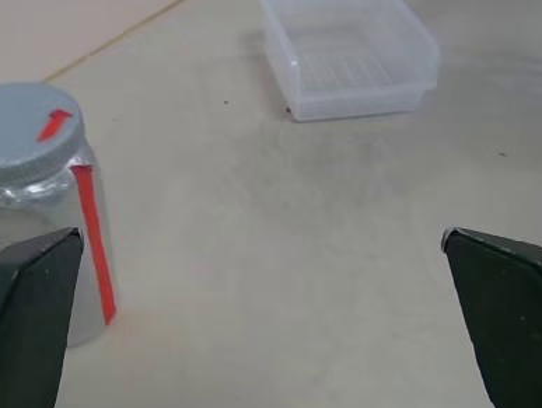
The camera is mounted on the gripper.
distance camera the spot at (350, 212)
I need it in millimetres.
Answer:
The spot at (350, 212) sits about 309 millimetres away.
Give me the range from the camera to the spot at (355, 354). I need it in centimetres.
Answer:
About 25.0 centimetres.
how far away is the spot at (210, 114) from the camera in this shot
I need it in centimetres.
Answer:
About 35.7 centimetres from the camera.
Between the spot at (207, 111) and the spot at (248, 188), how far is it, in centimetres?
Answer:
About 7.4 centimetres.
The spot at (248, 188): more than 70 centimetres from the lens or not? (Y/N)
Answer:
N
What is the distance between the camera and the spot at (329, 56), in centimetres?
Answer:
Maybe 41.2 centimetres.
